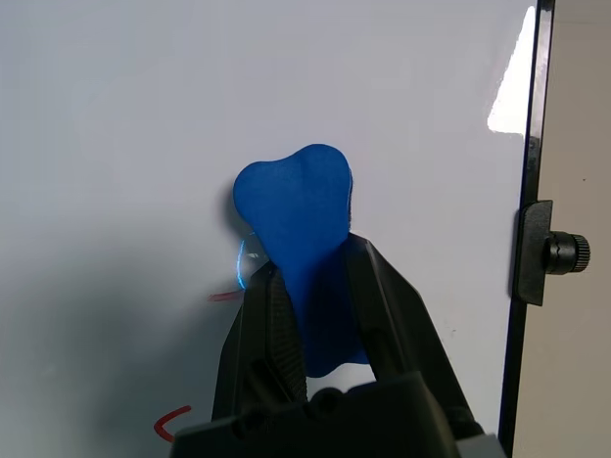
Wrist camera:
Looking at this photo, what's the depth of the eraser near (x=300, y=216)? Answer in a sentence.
The depth of the eraser near (x=300, y=216) is 12.8 cm.
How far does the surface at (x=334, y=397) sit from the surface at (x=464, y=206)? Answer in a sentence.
distance from the surface at (x=464, y=206) to the surface at (x=334, y=397) is roughly 13.6 cm
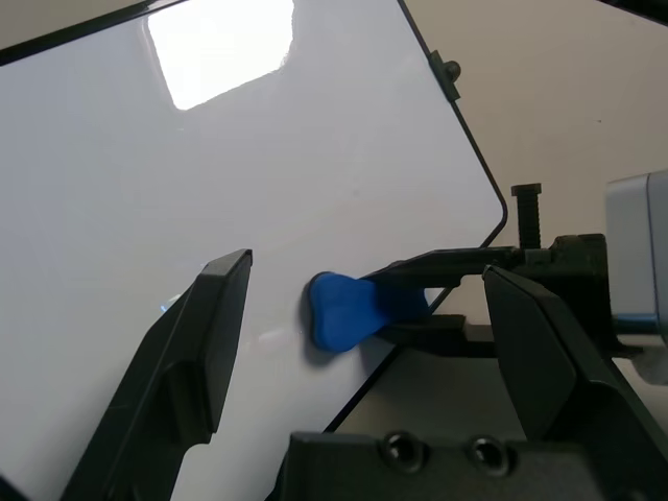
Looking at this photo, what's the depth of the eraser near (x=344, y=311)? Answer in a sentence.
The depth of the eraser near (x=344, y=311) is 24.2 cm.
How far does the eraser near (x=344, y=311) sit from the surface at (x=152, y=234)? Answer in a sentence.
distance from the surface at (x=152, y=234) to the eraser near (x=344, y=311) is roughly 11.2 cm
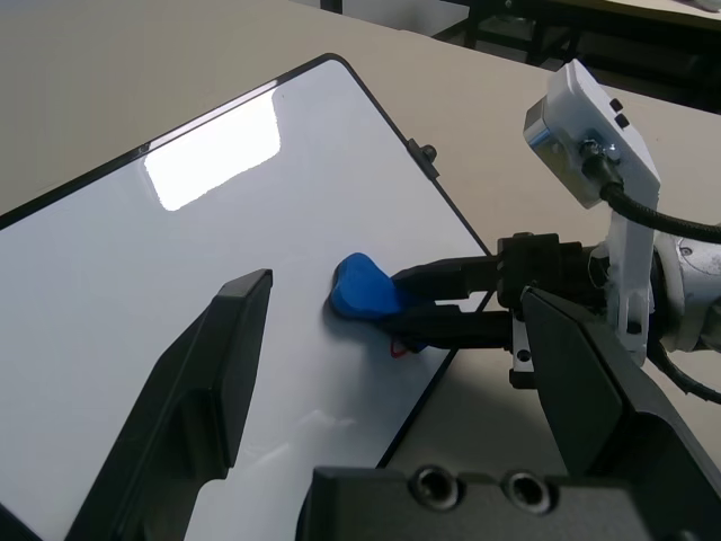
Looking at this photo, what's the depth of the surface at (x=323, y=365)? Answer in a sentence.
The depth of the surface at (x=323, y=365) is 27.1 cm.
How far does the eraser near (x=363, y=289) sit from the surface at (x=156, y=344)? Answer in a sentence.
distance from the surface at (x=156, y=344) to the eraser near (x=363, y=289) is roughly 12.4 cm
